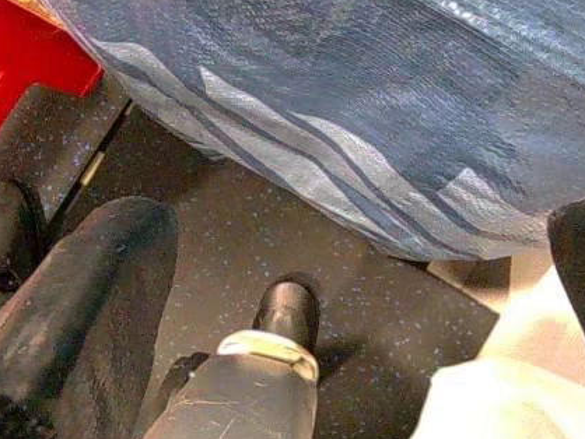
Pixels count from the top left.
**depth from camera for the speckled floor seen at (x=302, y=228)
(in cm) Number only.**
63.8

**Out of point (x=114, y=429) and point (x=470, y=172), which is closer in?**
point (x=114, y=429)

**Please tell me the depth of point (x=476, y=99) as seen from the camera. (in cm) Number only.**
17.1

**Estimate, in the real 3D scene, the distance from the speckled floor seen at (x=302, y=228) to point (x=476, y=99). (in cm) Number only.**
47.1

